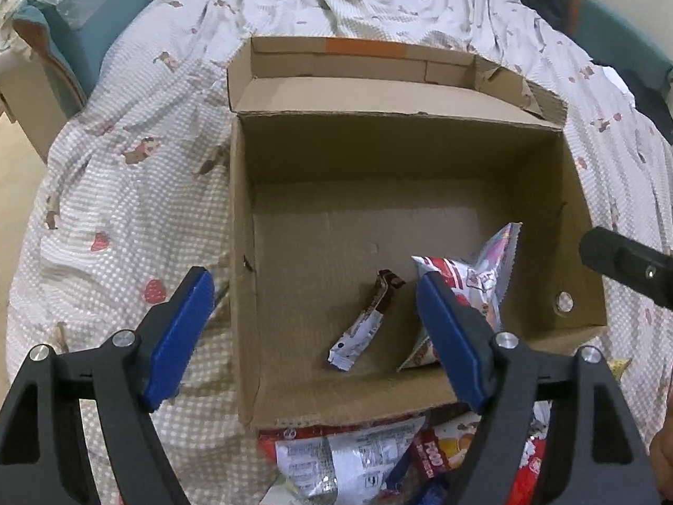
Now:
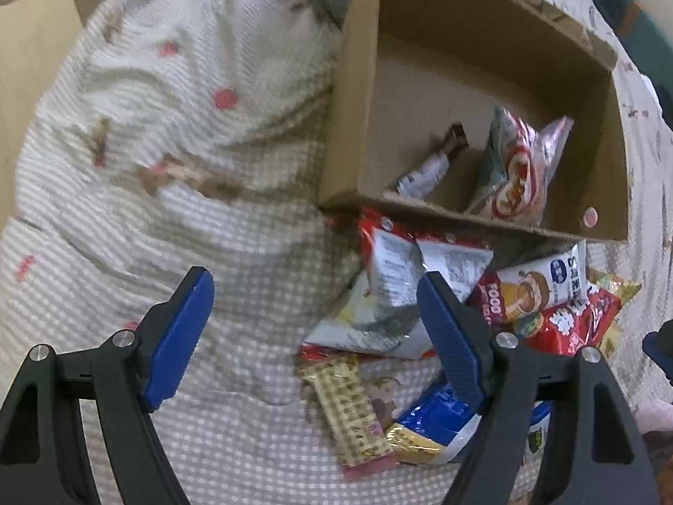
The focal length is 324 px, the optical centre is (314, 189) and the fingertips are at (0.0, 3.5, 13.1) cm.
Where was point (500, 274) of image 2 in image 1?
[438, 430]
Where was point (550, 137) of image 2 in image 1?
[489, 264]
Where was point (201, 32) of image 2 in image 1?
[123, 216]
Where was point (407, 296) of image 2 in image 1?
[320, 487]
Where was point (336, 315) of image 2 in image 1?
[283, 483]
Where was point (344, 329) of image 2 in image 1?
[287, 497]
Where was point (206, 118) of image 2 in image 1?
[141, 315]
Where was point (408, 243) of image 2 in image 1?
[318, 439]
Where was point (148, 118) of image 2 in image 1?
[93, 323]
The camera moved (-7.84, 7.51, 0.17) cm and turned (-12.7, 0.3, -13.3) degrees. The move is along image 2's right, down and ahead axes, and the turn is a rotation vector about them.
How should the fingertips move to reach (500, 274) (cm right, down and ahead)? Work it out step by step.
Match in image 1: (438, 430)
Lens distortion: too large to triangulate
Depth ≈ 18.3 cm
Right of the camera ≈ 12.3 cm
Down from the camera ≈ 5.6 cm
From the fingertips = (right, down, depth) − fingertips = (12.3, 5.6, 18.3) − (0.0, 3.5, 13.1) = (12.3, 2.1, 5.2) cm
Between the fingers? no
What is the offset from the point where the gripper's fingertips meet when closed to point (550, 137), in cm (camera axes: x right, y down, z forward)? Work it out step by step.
Match in image 1: (489, 264)
Lens distortion: too large to triangulate
Depth ≈ 21.0 cm
Right of the camera ≈ 19.3 cm
Down from the camera ≈ -4.3 cm
From the fingertips = (right, down, depth) − fingertips = (19.3, -4.3, 21.0) − (0.0, 3.5, 13.1) = (19.3, -7.8, 7.9) cm
Between the fingers? no
